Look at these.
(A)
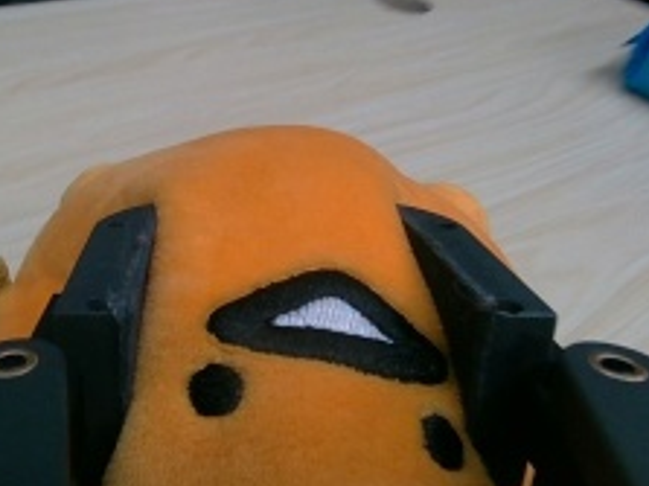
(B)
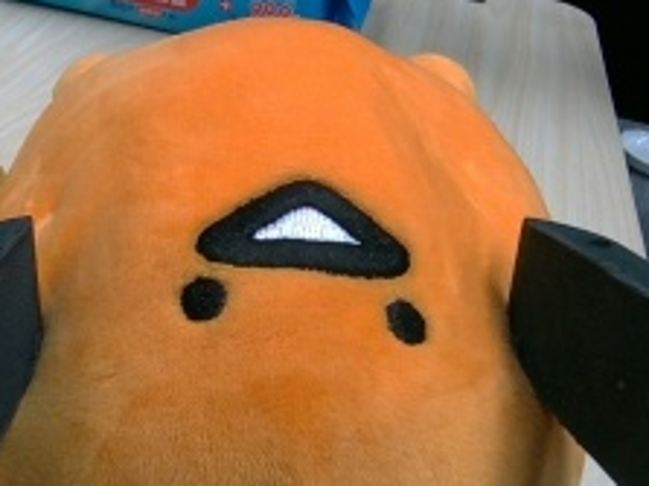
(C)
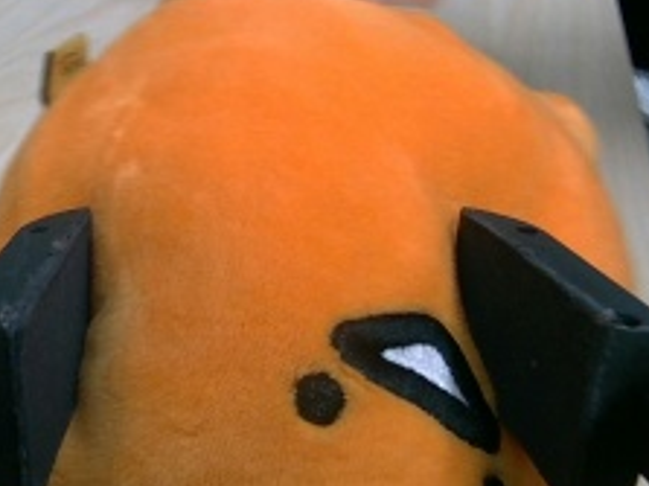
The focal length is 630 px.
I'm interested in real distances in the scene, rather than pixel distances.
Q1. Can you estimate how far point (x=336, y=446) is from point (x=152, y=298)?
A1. 2.9 cm

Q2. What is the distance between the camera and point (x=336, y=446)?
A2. 7.8 cm

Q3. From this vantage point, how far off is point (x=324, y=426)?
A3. 7.9 cm

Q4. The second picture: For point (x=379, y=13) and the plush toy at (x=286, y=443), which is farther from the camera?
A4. Point (x=379, y=13)

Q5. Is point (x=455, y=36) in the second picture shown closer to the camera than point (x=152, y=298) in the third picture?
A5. No

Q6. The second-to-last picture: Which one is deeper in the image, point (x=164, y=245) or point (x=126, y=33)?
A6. Point (x=126, y=33)

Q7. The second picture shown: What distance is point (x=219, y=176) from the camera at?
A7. 8.9 cm

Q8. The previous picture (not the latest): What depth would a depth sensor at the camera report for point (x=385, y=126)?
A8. 10.0 cm

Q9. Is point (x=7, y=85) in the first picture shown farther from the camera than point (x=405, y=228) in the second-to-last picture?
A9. Yes

